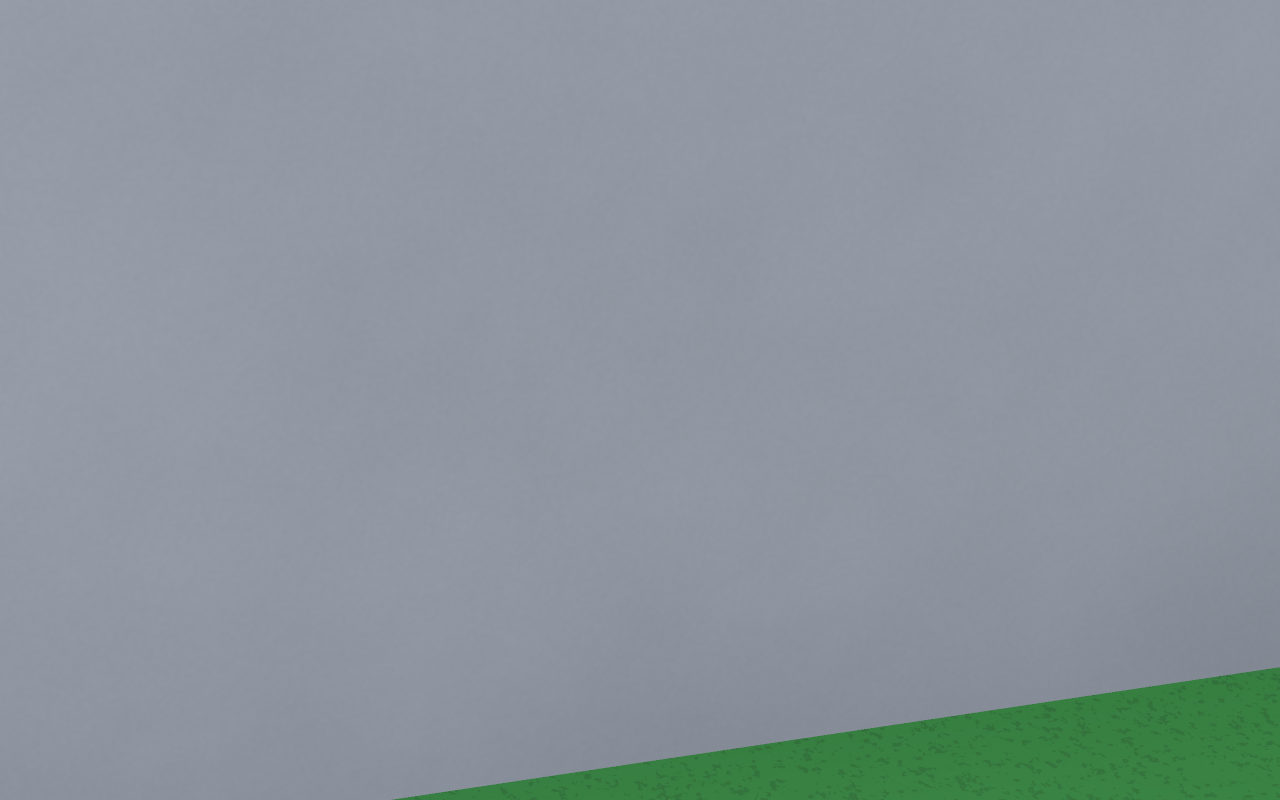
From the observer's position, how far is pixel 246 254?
553mm

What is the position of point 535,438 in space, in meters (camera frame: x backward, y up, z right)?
(-0.585, -0.004, -0.012)

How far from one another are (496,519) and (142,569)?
4.4cm

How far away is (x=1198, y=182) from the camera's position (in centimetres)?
61.0

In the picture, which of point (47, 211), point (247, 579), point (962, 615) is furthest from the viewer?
point (962, 615)

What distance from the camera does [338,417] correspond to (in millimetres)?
571

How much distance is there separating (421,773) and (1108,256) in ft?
0.342

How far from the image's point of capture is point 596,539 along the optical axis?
0.598 meters

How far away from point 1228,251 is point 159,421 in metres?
0.141

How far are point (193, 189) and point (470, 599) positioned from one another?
73mm

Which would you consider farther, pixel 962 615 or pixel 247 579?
pixel 962 615

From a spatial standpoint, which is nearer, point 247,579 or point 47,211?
point 47,211

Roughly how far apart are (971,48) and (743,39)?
0.102 ft

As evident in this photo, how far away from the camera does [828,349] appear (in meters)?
0.598

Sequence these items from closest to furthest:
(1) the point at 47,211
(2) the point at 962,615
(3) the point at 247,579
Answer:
(1) the point at 47,211
(3) the point at 247,579
(2) the point at 962,615

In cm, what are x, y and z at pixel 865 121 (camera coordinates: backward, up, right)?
(-58.2, 3.2, 2.6)

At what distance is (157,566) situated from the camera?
570 mm

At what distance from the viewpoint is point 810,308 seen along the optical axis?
1.947ft

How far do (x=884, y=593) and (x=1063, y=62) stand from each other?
7.4 cm

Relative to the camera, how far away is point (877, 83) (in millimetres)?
580

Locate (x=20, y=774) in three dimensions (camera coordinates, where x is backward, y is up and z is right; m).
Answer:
(-0.577, -0.043, -0.071)

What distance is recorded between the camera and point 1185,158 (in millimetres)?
607

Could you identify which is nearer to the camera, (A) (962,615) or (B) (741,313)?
(B) (741,313)
